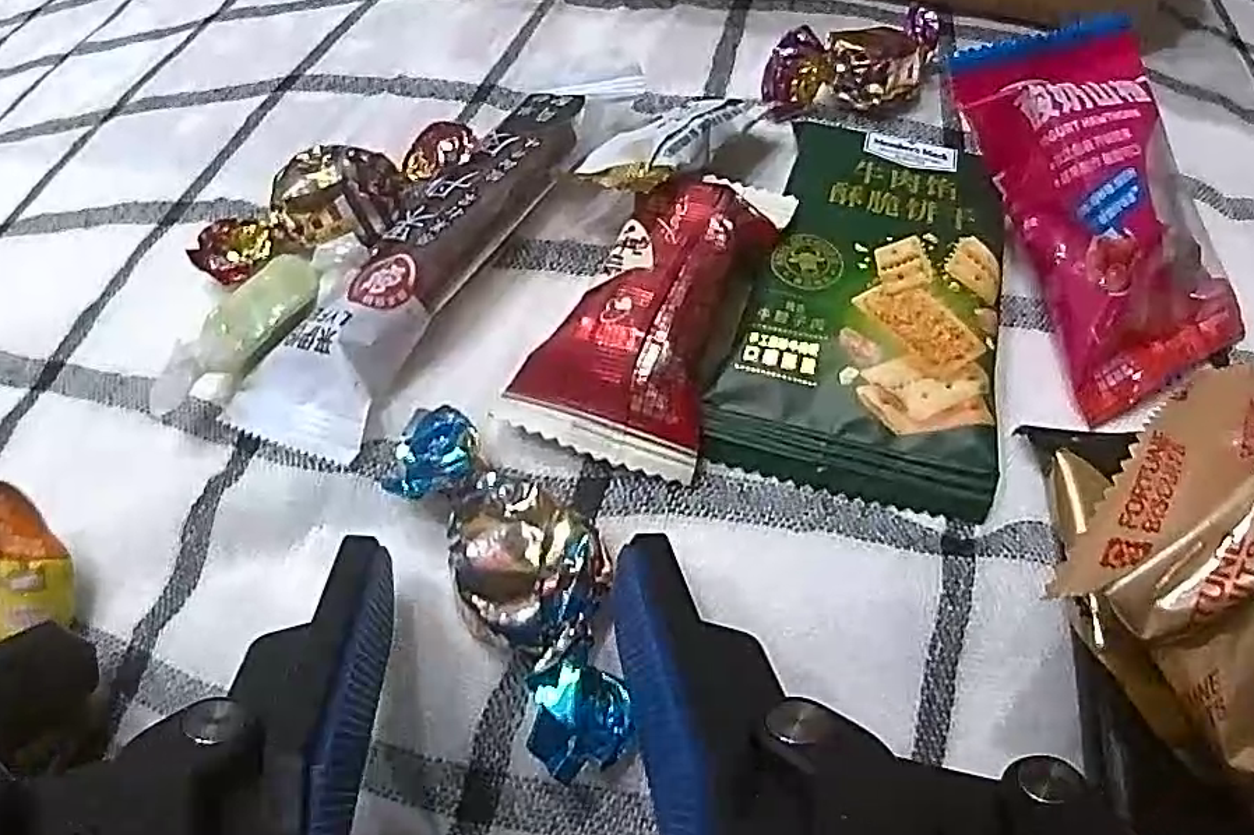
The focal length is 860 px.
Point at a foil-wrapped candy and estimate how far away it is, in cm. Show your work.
Location: (525, 555)
Edges: (467, 615), (600, 541)
Span in the image = √((600 − 467)² + (615 − 541)²) = 152 px
Actual span ≈ 2.2 cm
Depth = focal length × actual span / span in the image = 860 × 2.2 / 152 = 12.4 cm
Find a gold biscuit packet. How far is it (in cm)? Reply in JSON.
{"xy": [1215, 536], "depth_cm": 7.1}
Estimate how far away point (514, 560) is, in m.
0.119
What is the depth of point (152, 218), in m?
0.204
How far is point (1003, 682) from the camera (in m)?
0.106
